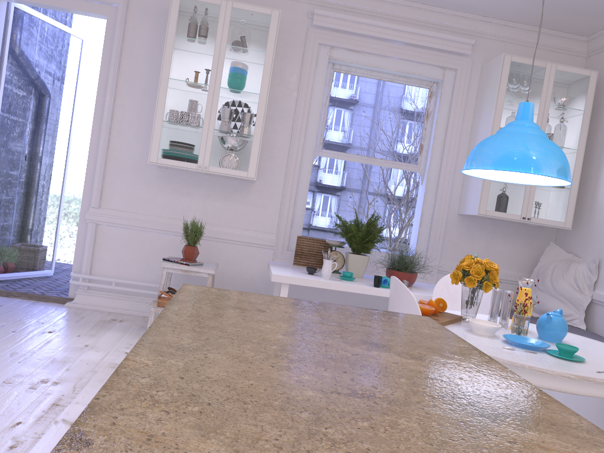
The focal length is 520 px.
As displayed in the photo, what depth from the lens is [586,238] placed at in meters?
4.30

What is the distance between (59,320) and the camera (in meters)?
3.81

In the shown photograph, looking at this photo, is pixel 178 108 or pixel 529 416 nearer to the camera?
pixel 529 416

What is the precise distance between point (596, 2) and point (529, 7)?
0.47 meters

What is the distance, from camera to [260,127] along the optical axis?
4010 mm

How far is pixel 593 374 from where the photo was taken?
1947 millimetres

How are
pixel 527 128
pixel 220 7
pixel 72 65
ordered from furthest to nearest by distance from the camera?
1. pixel 72 65
2. pixel 220 7
3. pixel 527 128

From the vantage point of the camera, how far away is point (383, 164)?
465 centimetres

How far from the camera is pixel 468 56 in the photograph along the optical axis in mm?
4548

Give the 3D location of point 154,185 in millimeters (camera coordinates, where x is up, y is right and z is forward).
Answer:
(340, -1225, 4337)

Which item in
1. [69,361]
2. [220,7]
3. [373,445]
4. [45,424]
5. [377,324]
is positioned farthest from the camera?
[220,7]

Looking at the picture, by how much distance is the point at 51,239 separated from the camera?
205 inches

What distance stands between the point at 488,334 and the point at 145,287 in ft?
9.61

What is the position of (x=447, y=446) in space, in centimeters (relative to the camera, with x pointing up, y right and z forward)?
(-24, 16, 58)

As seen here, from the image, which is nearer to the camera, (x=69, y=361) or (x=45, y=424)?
(x=45, y=424)

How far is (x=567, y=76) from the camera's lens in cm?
423

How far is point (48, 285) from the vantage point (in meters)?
4.90

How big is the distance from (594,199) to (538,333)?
227 cm

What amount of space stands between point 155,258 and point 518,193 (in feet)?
9.93

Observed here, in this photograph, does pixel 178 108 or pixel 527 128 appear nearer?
pixel 527 128

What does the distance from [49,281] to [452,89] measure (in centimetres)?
420

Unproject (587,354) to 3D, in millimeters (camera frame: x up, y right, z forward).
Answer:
(-566, 1258, 2308)

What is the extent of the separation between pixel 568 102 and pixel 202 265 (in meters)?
3.21
